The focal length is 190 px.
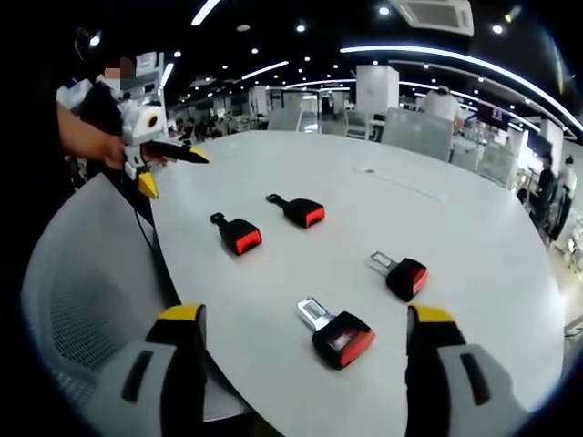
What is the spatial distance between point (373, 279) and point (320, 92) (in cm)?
677.5

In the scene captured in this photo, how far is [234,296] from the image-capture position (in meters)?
0.23

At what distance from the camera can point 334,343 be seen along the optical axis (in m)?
0.15

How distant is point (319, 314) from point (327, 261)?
0.09m

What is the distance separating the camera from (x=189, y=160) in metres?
0.31

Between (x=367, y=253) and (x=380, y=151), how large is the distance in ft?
2.54

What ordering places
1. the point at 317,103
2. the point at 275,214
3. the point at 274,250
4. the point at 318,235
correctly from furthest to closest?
1. the point at 317,103
2. the point at 275,214
3. the point at 318,235
4. the point at 274,250

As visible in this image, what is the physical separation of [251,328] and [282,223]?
0.21 meters

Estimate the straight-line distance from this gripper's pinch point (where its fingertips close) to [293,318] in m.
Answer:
0.09

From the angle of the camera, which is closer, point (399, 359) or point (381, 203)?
point (399, 359)

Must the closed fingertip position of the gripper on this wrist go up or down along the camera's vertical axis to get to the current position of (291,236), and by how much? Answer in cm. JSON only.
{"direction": "up", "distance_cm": 3.9}

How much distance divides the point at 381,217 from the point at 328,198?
0.13 m

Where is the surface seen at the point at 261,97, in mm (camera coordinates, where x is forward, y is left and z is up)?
(5388, 1220, 4193)

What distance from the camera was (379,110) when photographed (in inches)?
156.36

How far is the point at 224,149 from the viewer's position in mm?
1004

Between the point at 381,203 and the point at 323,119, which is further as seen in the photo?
the point at 323,119

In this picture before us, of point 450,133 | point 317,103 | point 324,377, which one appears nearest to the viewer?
point 324,377

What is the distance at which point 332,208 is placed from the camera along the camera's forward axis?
0.40 metres

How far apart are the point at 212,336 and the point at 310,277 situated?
147 millimetres

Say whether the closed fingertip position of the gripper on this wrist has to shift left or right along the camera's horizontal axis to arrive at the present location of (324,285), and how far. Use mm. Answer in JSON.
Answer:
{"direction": "right", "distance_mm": 30}

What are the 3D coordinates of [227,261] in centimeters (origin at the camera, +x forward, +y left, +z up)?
(27.7, 10.9, -5.9)

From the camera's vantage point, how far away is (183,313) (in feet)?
0.27

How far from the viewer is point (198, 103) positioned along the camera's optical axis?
4.94 m

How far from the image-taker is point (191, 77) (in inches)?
152.37

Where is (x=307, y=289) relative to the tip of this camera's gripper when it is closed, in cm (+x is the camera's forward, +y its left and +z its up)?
(10.9, -0.8, -2.2)

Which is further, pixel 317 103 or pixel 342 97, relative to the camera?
pixel 317 103

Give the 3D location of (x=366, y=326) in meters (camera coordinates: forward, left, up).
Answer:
(0.159, -0.066, -0.100)
